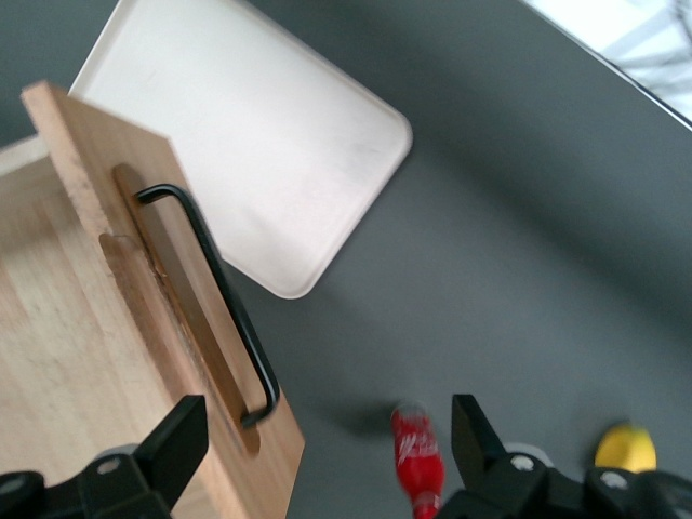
Along the camera's viewing axis, the spot at pixel (637, 267) is 20 inches out.
Between the spot at pixel (71, 492) and the spot at pixel (313, 27), the greater distance from the camera belongs to the spot at pixel (313, 27).
The camera's distance to the spot at pixel (125, 112) comes out to 20 inches.
The distance from the camera to the spot at pixel (403, 274) is 21 inches.
The distance between the lens and the spot at pixel (509, 20) is 19 inches.
As the crow flies, the spot at pixel (403, 274) to the spot at pixel (637, 267) is 12 inches.
